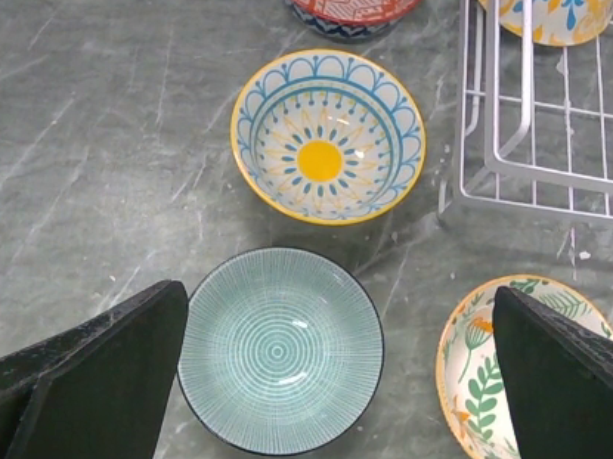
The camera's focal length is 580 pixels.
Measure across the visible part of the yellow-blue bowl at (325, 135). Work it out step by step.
Actual span ≈ 12.3 cm
Edge pixels: (231, 137), (424, 137)
Apparent span = 424 - 231 = 193 px
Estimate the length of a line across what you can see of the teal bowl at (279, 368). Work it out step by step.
Actual span ≈ 11.1 cm
Edge pixels: (264, 453), (302, 250)
Apparent span = √((302 - 264)² + (453 - 250)²) = 207 px
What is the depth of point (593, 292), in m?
0.420
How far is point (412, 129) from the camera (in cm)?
38.0
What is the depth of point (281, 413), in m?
0.335
